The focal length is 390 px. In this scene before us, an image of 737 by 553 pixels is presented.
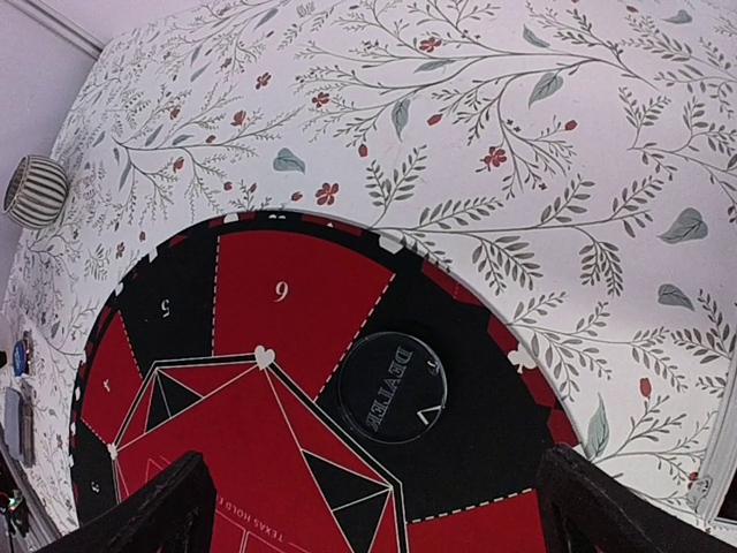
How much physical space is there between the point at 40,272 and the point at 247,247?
40.8cm

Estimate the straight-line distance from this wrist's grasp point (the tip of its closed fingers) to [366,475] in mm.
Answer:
120

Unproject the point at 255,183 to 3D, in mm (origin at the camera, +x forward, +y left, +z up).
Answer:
(276, 85, 67)

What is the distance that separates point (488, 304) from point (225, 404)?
0.593ft

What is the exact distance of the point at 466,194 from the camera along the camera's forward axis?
214mm

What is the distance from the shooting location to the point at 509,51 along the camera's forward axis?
0.22 meters

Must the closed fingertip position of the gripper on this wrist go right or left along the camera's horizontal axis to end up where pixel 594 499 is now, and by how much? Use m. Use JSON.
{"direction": "right", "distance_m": 0.047}

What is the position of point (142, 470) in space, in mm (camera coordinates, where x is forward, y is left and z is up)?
(264, 192, -165)

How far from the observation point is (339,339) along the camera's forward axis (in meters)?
0.22

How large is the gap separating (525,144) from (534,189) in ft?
0.10

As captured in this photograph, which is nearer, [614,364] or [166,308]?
[614,364]

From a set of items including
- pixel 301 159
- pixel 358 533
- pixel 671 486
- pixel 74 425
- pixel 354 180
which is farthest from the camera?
pixel 74 425

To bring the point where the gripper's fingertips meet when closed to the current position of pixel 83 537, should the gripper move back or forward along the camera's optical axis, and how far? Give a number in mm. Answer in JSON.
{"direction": "back", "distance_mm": 44}

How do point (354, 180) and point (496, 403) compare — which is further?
point (354, 180)

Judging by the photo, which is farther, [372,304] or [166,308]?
[166,308]

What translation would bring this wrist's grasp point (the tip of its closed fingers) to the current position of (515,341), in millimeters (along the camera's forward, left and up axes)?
(92, -71, 19)

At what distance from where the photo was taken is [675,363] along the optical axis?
153 mm

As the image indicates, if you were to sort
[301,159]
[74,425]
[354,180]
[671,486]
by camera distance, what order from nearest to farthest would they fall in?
[671,486], [354,180], [301,159], [74,425]

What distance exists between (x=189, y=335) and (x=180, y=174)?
0.15 metres

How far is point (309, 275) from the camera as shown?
9.39 inches

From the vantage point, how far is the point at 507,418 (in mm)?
178

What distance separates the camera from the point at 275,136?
27.9 centimetres

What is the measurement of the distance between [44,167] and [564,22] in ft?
1.93

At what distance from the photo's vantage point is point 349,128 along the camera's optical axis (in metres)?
0.25

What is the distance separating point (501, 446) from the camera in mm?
176

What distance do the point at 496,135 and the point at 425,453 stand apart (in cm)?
18.3

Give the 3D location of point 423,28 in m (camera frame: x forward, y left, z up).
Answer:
(0.252, -0.039, 0.183)
